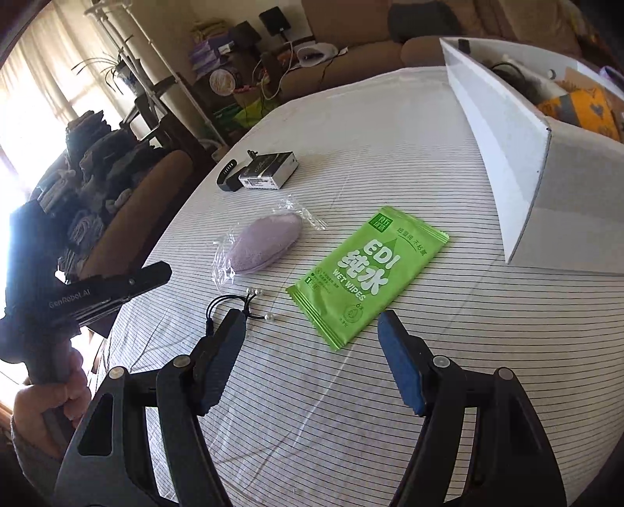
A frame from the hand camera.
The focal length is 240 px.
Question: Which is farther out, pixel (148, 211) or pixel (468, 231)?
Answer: pixel (148, 211)

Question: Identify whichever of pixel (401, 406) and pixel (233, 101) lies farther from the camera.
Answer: pixel (233, 101)

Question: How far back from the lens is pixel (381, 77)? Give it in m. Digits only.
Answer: 0.446

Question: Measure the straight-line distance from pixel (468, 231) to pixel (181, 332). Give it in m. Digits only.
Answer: 0.293

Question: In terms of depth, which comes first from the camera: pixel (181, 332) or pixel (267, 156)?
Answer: pixel (181, 332)

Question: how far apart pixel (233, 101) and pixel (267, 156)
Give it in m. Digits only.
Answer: 1.608

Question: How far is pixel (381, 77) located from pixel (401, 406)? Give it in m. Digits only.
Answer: 0.615

